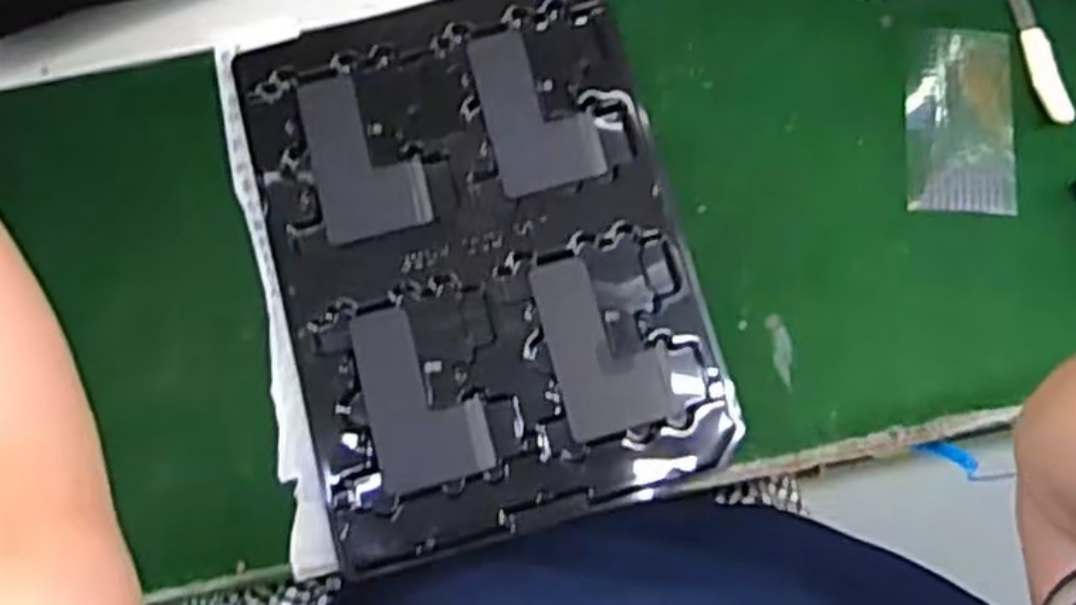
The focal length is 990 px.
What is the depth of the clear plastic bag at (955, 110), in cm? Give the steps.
Opposite edges: (958, 28), (964, 213)
Real size: about 10.6 cm
Size in pixels = sqrt((964 - 958)^2 + (213 - 28)^2) = 185 px
Depth = focal length * real size / size in pixels = 990 * 10.6 / 185 = 56.7 cm
